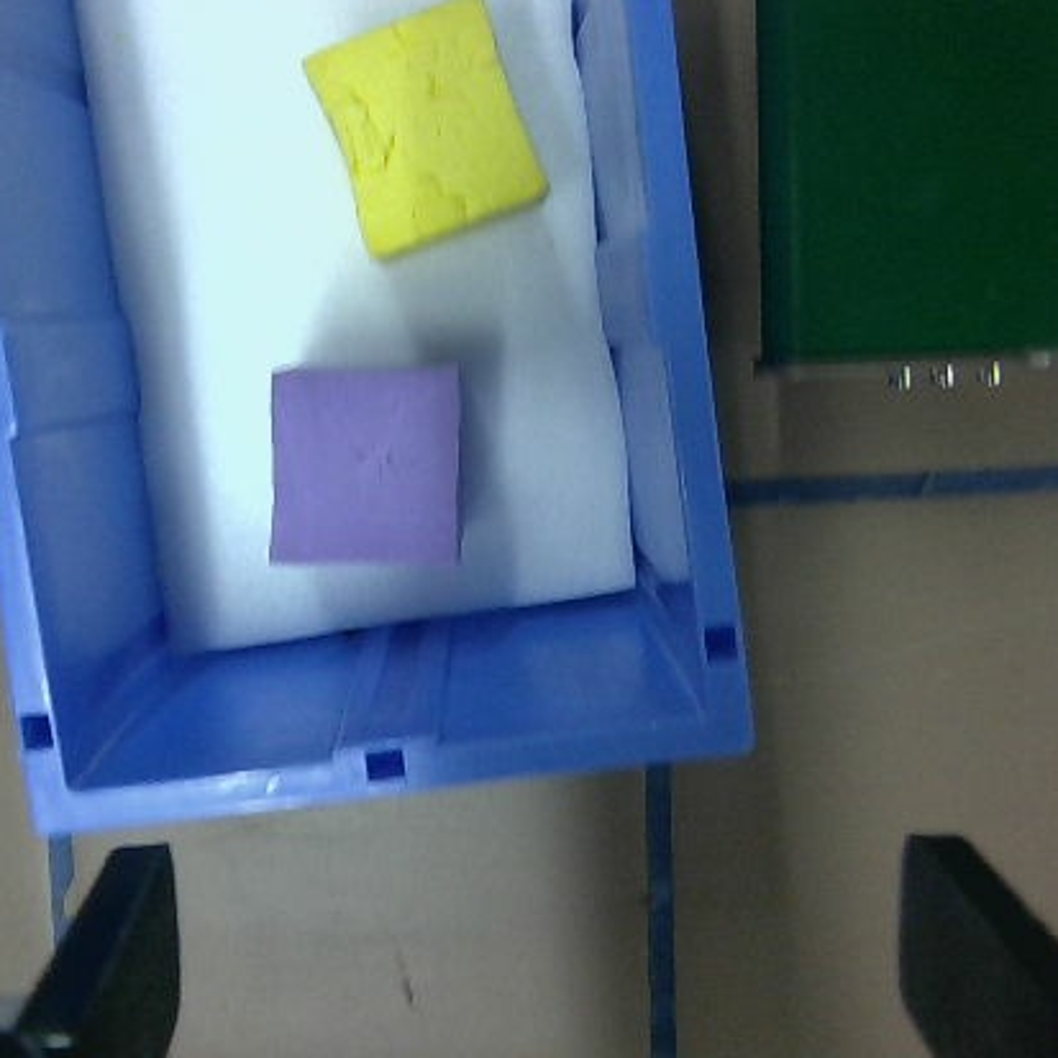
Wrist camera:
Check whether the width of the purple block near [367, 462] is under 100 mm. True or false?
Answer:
true
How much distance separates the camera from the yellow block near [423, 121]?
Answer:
363 mm
